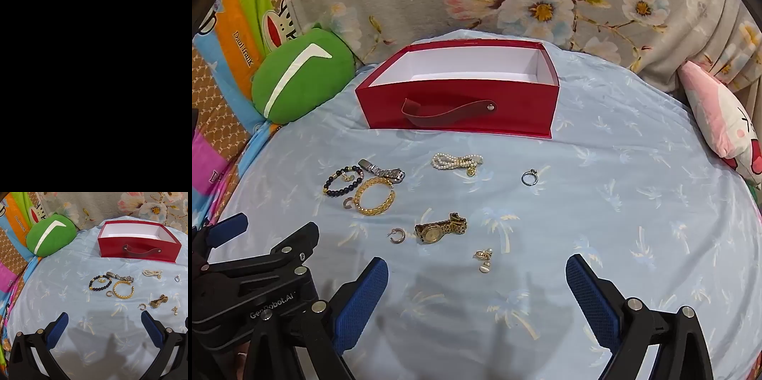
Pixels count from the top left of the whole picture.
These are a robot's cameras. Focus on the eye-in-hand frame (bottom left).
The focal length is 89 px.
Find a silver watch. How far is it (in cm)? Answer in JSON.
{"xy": [120, 277], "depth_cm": 26.9}
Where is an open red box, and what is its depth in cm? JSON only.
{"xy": [138, 250], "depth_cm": 28.4}
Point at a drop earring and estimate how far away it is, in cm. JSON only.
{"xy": [175, 310], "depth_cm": 17.8}
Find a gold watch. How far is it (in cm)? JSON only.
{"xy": [159, 301], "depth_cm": 18.9}
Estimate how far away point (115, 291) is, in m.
0.243
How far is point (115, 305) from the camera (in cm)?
22.2
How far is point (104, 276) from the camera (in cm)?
28.2
